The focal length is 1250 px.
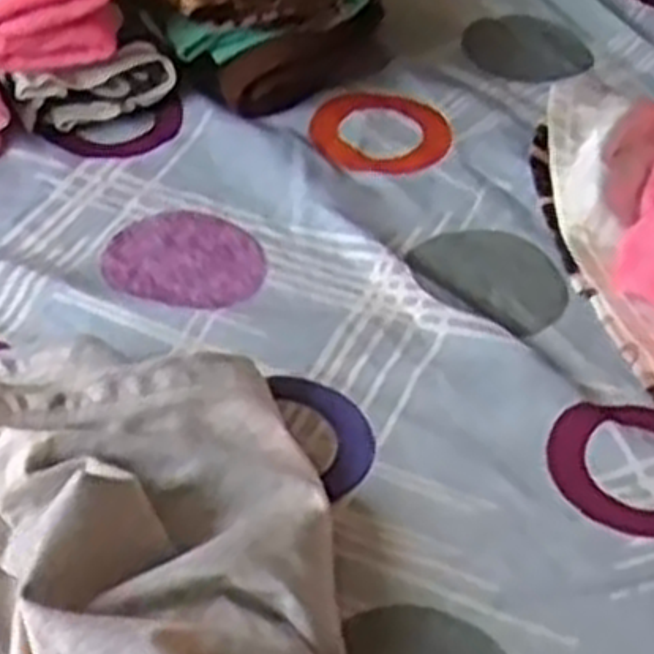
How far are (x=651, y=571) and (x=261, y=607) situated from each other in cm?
19.6

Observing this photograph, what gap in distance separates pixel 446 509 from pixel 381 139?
0.290 metres

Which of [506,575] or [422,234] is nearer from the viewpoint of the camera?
[506,575]

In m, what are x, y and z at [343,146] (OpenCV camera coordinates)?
(0.011, -0.119, 0.817)

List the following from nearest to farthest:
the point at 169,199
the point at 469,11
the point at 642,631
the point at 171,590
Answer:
the point at 171,590, the point at 642,631, the point at 169,199, the point at 469,11

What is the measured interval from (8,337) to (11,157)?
0.151m

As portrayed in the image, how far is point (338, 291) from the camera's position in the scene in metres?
0.731

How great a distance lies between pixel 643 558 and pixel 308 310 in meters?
0.225

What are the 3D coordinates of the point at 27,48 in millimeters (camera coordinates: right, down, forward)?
(-183, -170, 749)

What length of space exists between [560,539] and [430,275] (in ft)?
0.600

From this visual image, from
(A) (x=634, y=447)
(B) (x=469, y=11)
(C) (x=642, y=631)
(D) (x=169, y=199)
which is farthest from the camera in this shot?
(B) (x=469, y=11)

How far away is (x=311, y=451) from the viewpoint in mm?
648

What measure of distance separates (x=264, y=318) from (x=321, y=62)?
0.214 metres

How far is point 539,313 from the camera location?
2.390ft

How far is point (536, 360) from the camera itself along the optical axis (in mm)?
688

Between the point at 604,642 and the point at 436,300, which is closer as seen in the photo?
the point at 604,642

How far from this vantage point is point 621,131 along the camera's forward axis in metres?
0.779

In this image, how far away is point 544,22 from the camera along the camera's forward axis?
3.033 feet

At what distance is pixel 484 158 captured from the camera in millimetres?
810

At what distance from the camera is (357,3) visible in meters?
0.791

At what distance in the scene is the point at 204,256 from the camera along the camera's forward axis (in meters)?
0.736

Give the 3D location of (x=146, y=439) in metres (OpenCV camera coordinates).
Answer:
(-0.086, 0.053, 0.598)
